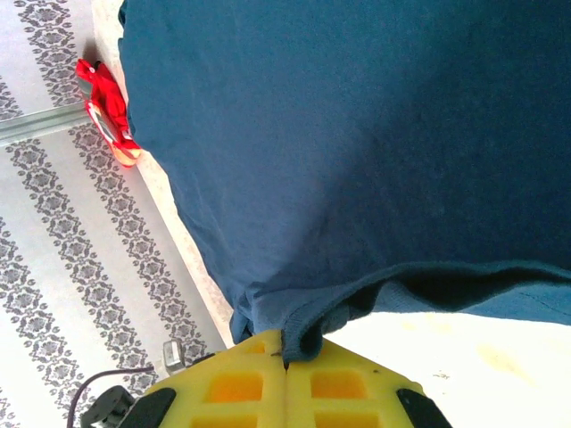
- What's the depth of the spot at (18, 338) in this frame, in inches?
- 29.6 inches
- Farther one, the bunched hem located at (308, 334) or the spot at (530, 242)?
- The spot at (530, 242)
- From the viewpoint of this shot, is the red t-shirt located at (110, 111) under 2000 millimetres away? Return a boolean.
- True
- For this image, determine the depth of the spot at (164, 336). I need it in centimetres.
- 87.8 centimetres
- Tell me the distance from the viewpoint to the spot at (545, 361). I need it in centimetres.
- 16.3 centimetres
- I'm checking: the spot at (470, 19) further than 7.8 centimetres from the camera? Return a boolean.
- True
